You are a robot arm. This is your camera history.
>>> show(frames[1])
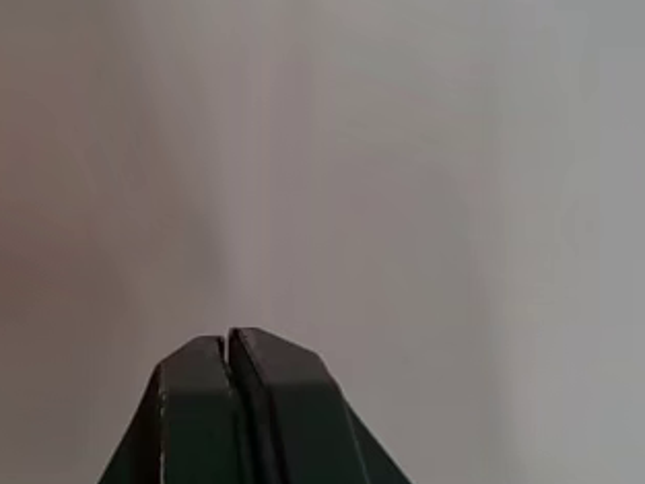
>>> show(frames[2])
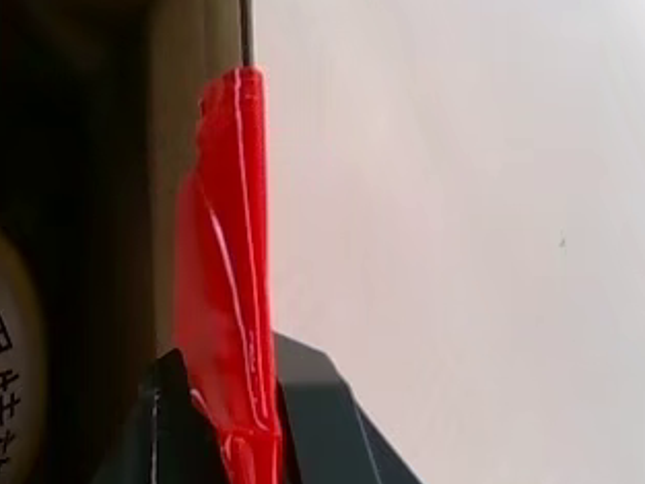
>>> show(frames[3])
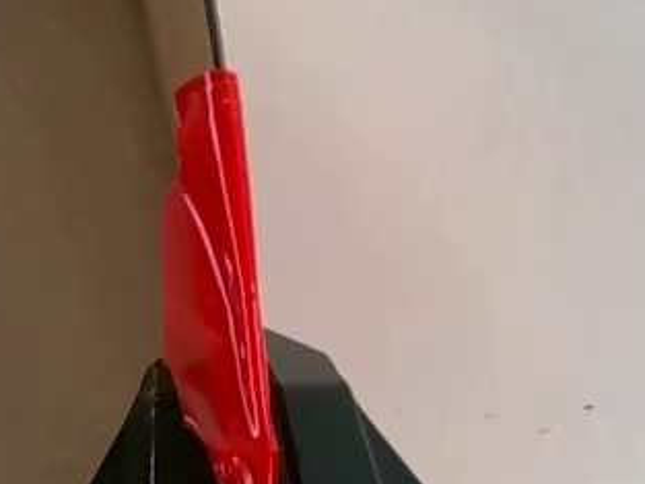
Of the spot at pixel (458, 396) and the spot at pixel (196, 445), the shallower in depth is the spot at pixel (196, 445).
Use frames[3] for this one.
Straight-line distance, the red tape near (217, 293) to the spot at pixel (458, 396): twelve centimetres.
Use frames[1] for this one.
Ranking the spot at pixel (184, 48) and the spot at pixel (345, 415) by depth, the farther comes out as the spot at pixel (184, 48).
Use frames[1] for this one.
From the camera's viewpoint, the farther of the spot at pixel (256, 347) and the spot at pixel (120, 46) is the spot at pixel (120, 46).
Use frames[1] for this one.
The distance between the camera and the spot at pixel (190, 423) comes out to seven centimetres.
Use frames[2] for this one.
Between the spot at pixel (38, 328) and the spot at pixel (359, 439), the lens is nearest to the spot at pixel (359, 439).
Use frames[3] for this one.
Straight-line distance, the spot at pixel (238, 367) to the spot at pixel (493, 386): thirteen centimetres.
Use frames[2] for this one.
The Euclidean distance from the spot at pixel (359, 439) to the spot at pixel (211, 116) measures three centimetres.
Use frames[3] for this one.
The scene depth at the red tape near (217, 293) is seven centimetres.
